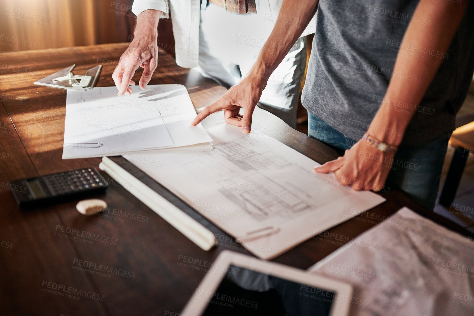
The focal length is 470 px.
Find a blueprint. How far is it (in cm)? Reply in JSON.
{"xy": [255, 188], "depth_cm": 77.8}
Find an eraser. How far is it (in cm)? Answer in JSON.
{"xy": [91, 206], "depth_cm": 69.9}
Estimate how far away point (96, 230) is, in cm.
68.1
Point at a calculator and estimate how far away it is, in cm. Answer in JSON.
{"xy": [56, 187], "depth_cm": 72.9}
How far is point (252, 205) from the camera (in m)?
0.738
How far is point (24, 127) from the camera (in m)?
0.920
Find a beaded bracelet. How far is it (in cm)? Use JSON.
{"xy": [378, 144], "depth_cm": 80.7}
